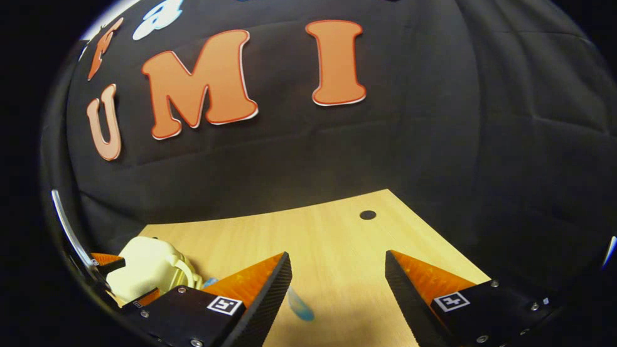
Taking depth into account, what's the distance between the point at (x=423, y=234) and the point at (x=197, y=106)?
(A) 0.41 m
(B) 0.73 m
B
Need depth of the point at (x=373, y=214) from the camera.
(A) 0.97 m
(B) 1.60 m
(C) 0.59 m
C
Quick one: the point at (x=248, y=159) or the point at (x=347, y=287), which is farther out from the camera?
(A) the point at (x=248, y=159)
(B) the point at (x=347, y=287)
A
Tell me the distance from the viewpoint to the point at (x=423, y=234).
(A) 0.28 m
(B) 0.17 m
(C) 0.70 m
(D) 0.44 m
D
